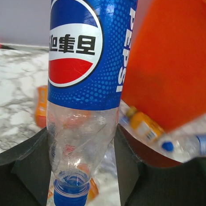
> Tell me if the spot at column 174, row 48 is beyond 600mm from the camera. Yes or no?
No
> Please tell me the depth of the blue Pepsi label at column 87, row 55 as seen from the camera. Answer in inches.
3.9in
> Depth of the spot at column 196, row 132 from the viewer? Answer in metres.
0.575m
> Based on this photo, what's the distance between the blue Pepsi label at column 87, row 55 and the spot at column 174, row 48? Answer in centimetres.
30.5cm
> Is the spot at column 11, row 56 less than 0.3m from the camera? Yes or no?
No
